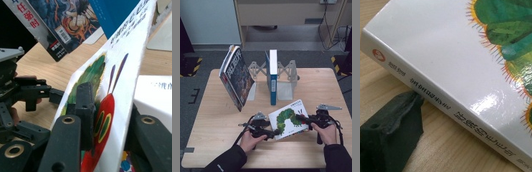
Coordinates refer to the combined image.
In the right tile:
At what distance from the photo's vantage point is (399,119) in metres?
0.07

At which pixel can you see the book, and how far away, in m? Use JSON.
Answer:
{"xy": [498, 51], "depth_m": 0.087}

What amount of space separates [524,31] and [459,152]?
0.246ft

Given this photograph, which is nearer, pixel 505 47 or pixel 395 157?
pixel 395 157

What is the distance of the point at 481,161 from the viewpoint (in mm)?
104

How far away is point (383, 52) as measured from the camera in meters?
0.08

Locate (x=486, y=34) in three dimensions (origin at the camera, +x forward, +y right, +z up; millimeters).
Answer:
(88, 20, 25)

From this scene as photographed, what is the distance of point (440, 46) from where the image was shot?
0.08 m

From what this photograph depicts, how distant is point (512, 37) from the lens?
9.0 cm

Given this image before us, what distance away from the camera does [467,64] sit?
0.272 ft

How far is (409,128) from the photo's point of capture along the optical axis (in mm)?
78

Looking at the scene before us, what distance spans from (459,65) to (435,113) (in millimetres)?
42

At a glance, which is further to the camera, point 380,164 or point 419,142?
point 419,142

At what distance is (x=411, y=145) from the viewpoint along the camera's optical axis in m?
0.08

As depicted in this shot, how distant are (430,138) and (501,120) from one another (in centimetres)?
4.4

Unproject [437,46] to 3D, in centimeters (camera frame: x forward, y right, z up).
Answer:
(8.3, -0.3, 1.7)
